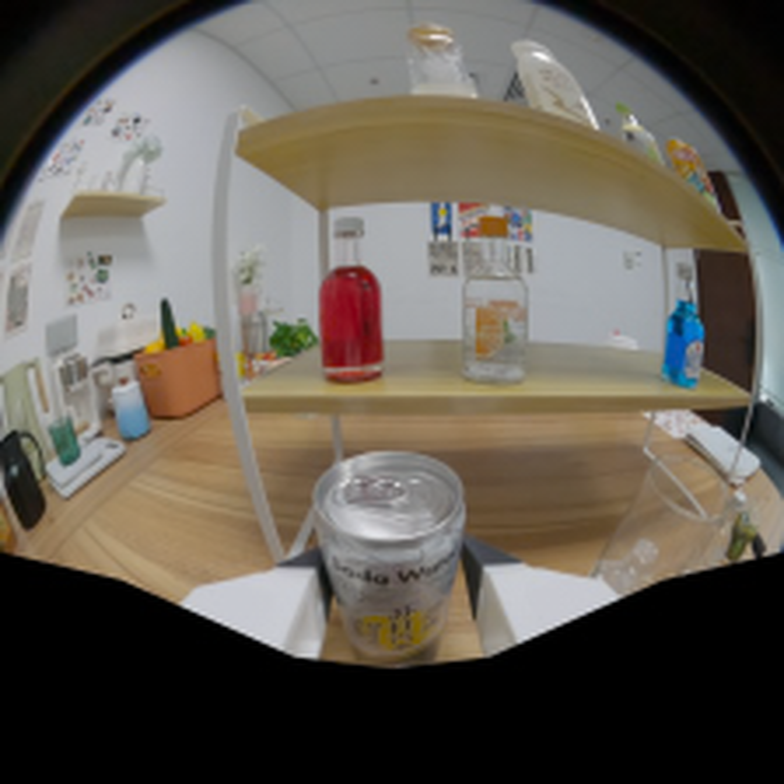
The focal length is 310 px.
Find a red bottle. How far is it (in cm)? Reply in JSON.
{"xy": [348, 299], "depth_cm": 16.2}
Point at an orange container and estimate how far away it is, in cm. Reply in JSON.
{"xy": [176, 383], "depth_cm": 51.2}
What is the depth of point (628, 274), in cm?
163.8
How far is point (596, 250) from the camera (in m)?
1.627
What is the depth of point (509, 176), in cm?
19.1
